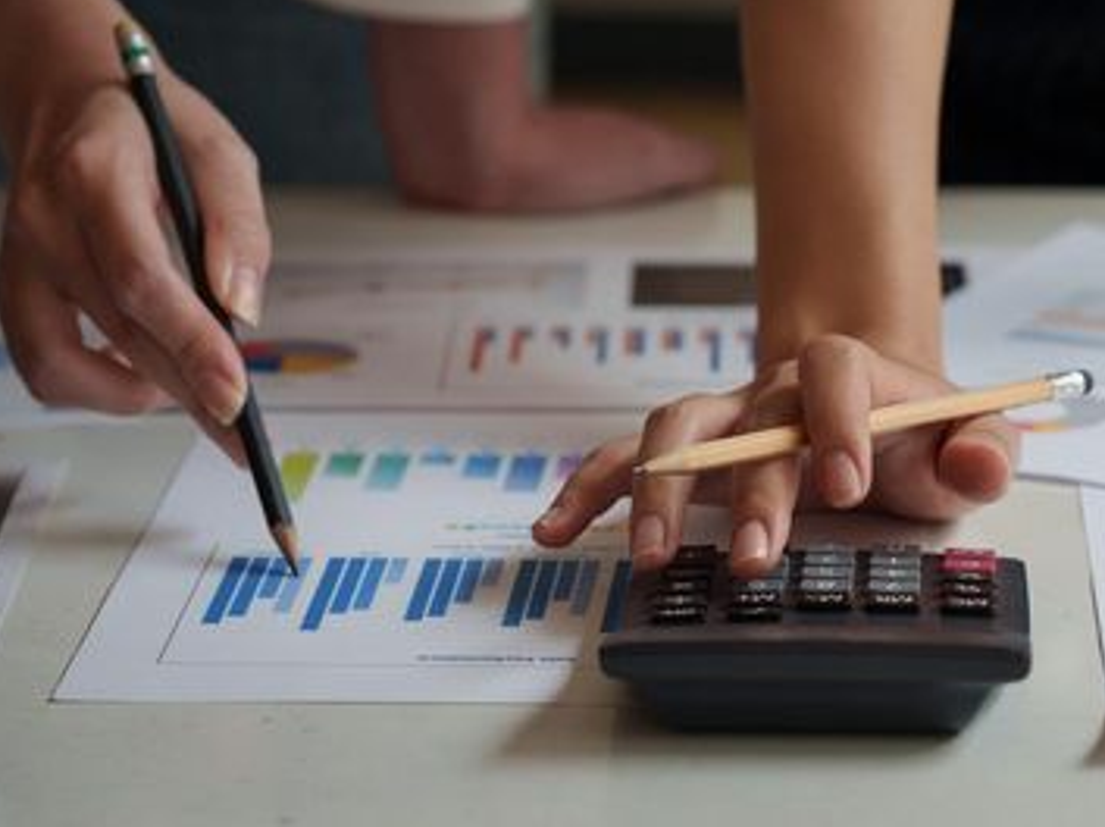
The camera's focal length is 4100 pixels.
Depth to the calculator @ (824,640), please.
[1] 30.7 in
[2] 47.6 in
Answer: [2] 47.6 in
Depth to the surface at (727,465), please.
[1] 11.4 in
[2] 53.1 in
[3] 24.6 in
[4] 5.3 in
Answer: [2] 53.1 in
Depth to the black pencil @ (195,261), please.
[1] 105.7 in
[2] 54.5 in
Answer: [2] 54.5 in
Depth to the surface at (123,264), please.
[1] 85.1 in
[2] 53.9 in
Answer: [2] 53.9 in
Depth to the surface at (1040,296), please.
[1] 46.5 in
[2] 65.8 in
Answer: [2] 65.8 in
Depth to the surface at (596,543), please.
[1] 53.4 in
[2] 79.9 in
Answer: [1] 53.4 in
